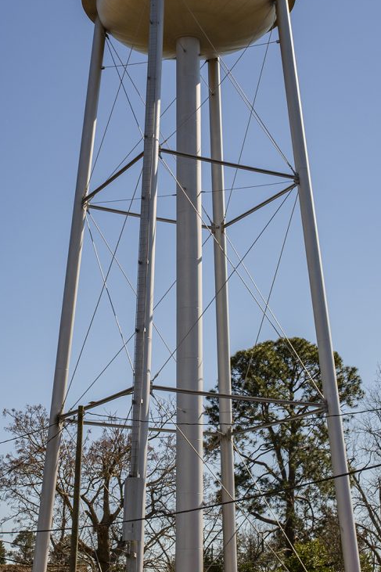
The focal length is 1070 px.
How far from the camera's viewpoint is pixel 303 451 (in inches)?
1733

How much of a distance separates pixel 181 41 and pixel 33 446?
18.0 m

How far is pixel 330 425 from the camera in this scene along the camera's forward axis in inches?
959

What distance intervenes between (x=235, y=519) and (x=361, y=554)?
1925 centimetres

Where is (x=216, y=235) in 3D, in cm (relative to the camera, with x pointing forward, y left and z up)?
(2905, -69, 138)

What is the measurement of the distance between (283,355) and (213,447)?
479cm

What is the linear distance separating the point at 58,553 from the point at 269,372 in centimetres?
1124

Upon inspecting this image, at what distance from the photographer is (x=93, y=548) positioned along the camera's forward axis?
40.0m

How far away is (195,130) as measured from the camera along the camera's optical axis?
27046 mm

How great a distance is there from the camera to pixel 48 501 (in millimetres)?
26931

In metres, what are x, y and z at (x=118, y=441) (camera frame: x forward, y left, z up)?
(39.48, 2.64, -5.67)

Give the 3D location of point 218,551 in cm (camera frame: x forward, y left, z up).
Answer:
(4380, -109, -1059)

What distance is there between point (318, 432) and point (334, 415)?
2052 cm

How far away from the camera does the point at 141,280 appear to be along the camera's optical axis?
2425 centimetres

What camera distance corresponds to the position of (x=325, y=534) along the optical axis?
45139 millimetres

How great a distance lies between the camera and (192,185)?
26.6 m

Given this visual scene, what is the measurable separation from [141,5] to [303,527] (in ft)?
80.9

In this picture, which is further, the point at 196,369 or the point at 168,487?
the point at 168,487

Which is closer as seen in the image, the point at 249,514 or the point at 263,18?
the point at 263,18

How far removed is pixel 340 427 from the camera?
78.5ft
